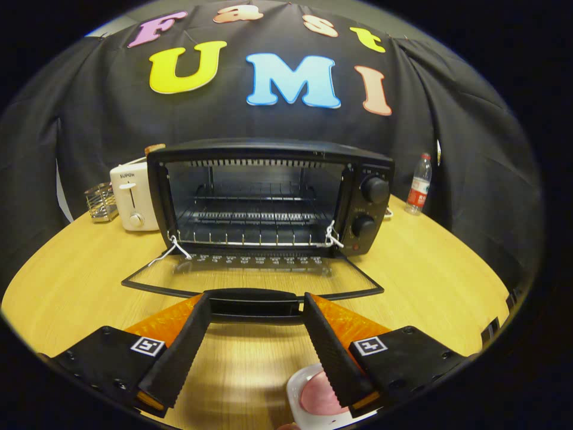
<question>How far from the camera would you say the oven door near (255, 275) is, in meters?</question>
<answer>0.245 meters</answer>
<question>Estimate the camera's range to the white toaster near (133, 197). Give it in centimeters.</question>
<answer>26.7 centimeters</answer>
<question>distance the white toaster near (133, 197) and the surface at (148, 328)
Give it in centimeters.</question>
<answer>30.5 centimeters</answer>
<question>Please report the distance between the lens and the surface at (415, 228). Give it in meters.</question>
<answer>0.434 meters</answer>
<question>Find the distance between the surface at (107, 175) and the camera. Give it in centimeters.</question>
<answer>49.6 centimeters</answer>
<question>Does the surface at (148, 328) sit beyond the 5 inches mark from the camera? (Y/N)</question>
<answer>N</answer>
